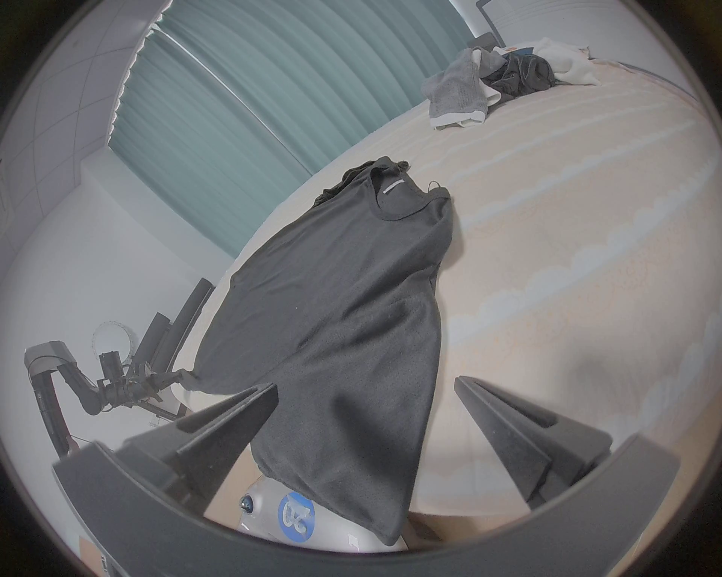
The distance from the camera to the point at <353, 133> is 1.233 m.
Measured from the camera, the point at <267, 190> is 1.629 m away.
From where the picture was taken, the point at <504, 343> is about 0.078 m away.
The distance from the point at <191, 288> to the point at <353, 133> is 2.351 m.
